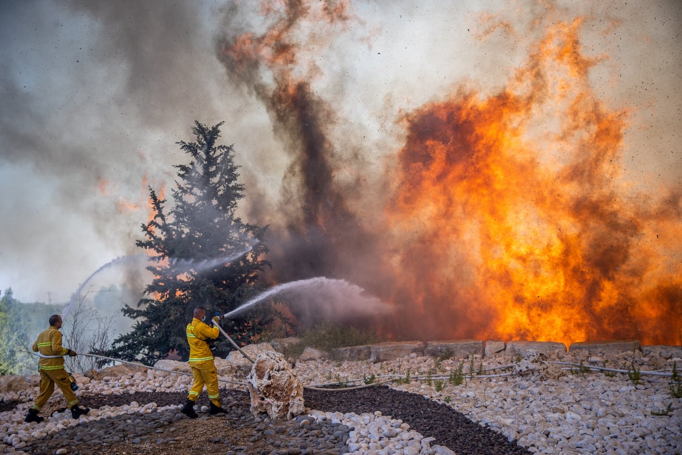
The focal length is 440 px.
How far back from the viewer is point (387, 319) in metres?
18.3

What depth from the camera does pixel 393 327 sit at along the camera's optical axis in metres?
18.1

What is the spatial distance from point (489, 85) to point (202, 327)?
15.3m

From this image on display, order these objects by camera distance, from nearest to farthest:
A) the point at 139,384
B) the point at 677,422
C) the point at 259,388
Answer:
the point at 677,422
the point at 259,388
the point at 139,384

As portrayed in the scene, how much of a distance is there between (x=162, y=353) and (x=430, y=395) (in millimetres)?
10489

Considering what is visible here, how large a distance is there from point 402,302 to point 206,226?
339 inches

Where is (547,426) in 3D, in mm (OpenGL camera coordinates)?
(3239, -3132, -6871)

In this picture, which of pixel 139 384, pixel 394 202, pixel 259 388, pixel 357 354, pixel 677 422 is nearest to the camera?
pixel 677 422

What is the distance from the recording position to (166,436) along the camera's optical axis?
7.26 m

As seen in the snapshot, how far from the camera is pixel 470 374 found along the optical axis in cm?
1066

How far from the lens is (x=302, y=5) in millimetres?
21984

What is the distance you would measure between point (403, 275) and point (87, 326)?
42.0 ft

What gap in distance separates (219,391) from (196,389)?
1676 mm

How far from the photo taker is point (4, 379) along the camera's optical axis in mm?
10305

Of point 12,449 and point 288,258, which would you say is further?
point 288,258

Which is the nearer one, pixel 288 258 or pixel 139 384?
pixel 139 384

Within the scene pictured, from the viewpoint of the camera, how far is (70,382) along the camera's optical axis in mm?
8500

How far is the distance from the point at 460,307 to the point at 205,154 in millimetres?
11592

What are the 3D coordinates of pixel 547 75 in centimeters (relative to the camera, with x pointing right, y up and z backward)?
(808, 595, -1709)

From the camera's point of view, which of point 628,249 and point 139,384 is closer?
point 139,384

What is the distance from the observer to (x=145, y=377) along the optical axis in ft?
38.3

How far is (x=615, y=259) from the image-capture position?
51.4 feet

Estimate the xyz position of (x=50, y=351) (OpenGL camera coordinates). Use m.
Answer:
(-5.61, -2.39, -8.44)
